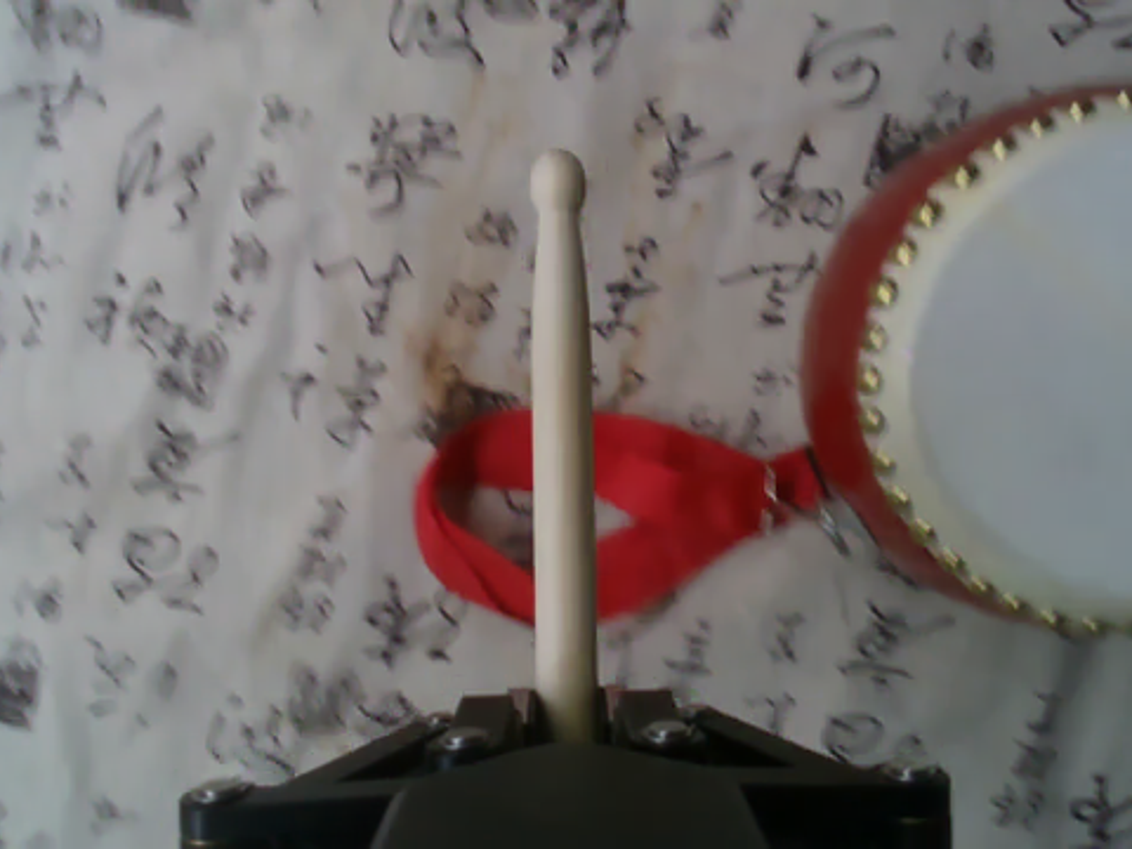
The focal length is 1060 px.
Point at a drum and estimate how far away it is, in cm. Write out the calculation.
Pixel: (1067, 338)
Edges: (1067, 93), (1067, 628)
Size in pixels = 628 − 93 = 535 px
Actual size ≈ 16.0 cm
Depth = focal length × actual size ÷ size in pixels = 1060 × 16.0 ÷ 535 = 31.7 cm
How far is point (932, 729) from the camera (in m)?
0.436
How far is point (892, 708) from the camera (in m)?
0.437
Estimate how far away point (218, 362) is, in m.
0.441
